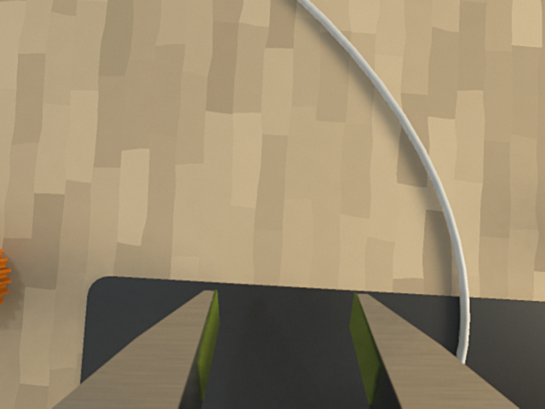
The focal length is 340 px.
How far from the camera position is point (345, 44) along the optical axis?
0.146m

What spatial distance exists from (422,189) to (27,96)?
179 millimetres

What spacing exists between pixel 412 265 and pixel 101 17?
0.176 meters

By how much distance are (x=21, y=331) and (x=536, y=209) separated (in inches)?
9.03

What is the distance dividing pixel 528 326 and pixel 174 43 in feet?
0.647

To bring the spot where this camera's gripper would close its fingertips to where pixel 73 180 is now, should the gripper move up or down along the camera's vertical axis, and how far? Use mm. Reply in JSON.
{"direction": "up", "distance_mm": 47}

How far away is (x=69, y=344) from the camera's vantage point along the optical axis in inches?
5.70

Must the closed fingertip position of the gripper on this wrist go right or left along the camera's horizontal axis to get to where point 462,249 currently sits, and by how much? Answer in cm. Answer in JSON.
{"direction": "right", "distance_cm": 7.8}

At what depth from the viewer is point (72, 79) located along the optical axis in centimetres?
15.0

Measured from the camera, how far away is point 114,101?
149mm

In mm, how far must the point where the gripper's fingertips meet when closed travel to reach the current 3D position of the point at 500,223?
103

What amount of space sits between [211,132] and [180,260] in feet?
0.189

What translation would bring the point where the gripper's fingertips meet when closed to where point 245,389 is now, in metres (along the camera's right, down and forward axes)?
(-0.016, 0.043, 0.026)

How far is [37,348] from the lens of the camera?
14.5cm

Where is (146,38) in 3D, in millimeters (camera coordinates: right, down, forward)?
(-56, -74, 150)

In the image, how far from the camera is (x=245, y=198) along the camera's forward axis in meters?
0.147

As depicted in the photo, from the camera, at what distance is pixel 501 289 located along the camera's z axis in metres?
0.145

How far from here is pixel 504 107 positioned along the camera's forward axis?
0.149 metres

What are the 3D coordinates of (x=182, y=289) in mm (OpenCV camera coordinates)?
(-39, 37, 145)

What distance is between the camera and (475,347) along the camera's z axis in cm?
14.4

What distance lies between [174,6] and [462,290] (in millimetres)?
177

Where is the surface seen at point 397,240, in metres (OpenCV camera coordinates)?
(0.054, 0.016, 0.146)
